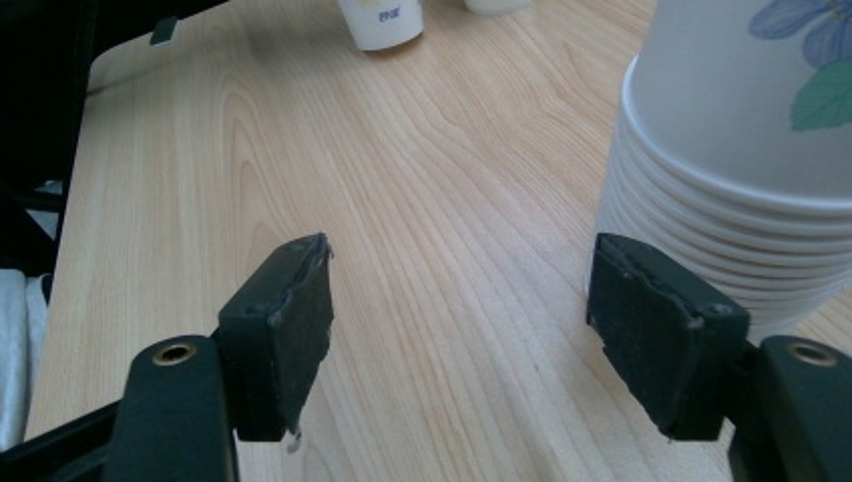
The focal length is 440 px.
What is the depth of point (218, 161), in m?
0.289
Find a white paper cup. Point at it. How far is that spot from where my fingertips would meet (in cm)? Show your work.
Where the fingertips would meet: at (459, 266), depth ≈ 11.2 cm
White paper cup: at (382, 21), depth ≈ 30.3 cm
Forward = object depth - fingertip depth = 30.3 - 11.2 = 19.1 cm
Right of the fingertips ≈ -3.8 cm
Down from the fingertips ≈ -16.0 cm
Distance = √(forward² + right² + down²) = √(19.1² + (-3.8)² + (-16.0)²) = 25.2 cm
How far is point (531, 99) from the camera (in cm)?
26.6
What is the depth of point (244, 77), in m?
0.347
